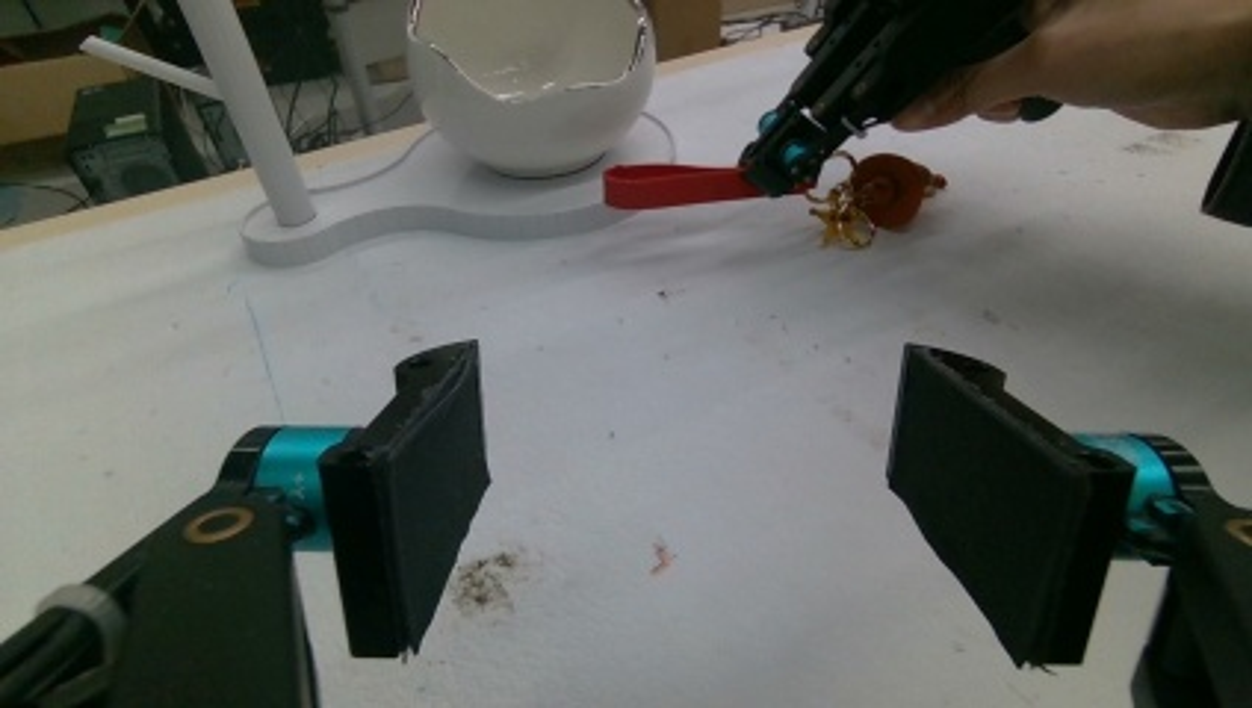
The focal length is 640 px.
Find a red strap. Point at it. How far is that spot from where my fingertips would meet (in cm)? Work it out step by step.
Where the fingertips would meet: pixel (680, 396), depth ~ 11.4 cm
Red strap: pixel (642, 184), depth ~ 31.8 cm
Ahead = object depth - fingertip depth = 31.8 - 11.4 = 20.4 cm
Right of the fingertips ~ -0.2 cm
Down from the fingertips ~ -9.2 cm
Distance = sqrt(ahead**2 + right**2 + down**2) = sqrt(20.4**2 + (-0.2)**2 + (-9.2)**2) = 22.4 cm
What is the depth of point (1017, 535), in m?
0.08
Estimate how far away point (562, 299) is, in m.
0.31
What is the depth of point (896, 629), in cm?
18.4
